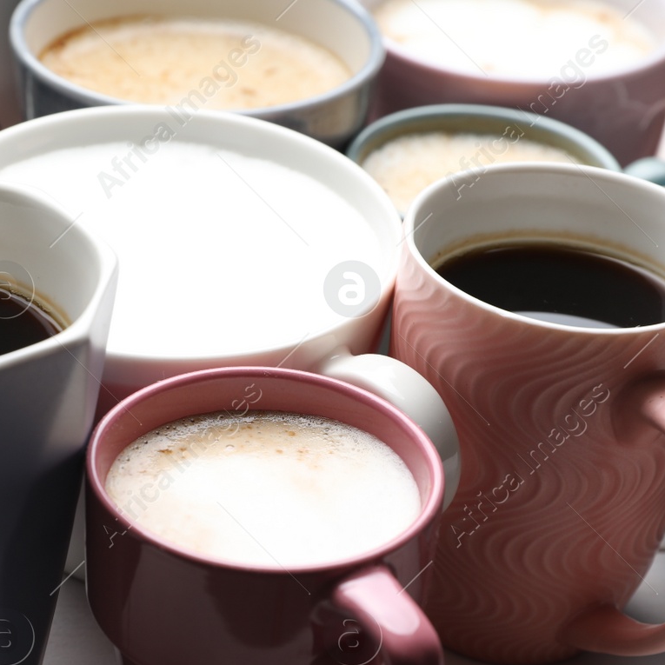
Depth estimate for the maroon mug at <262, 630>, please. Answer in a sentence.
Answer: The scene depth at the maroon mug at <262, 630> is 44.6 cm.
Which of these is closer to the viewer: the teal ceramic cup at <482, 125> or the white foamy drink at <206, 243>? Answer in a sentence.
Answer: Of the teal ceramic cup at <482, 125> and the white foamy drink at <206, 243>, the camera is closer to the white foamy drink.
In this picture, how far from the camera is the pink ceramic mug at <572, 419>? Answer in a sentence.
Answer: The distance from the camera to the pink ceramic mug at <572, 419> comes out to 49.7 cm.
